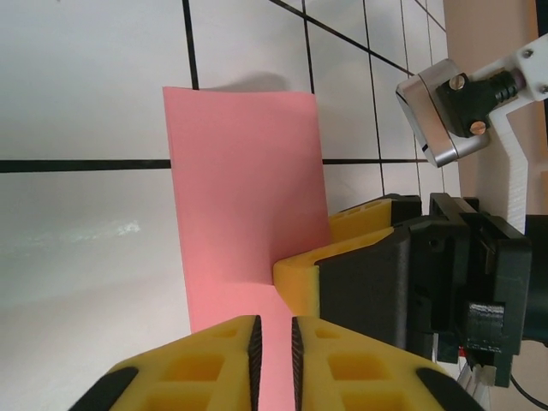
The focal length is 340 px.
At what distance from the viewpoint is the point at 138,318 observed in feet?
0.432

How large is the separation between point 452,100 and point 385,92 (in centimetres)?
20.2

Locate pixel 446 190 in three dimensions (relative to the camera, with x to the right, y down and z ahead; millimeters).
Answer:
(245, -24, 474)

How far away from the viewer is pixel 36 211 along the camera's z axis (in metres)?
0.108

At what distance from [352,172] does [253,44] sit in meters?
0.125

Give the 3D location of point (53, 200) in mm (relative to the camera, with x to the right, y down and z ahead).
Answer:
(-73, -2, 112)

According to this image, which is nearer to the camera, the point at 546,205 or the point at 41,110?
the point at 41,110

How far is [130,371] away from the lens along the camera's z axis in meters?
0.064

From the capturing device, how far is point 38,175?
110 millimetres

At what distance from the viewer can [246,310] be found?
174 mm

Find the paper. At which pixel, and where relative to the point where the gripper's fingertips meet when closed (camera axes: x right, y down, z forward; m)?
(244, 197), offset (-0.016, -0.039, 0.084)

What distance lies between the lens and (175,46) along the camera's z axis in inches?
5.96

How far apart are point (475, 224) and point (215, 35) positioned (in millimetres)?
151

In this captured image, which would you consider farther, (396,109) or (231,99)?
(396,109)

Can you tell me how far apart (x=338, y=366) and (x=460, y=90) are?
124 millimetres

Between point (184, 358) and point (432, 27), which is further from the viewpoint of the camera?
point (432, 27)

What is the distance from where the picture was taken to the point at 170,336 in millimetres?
142

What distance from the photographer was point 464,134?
0.473ft
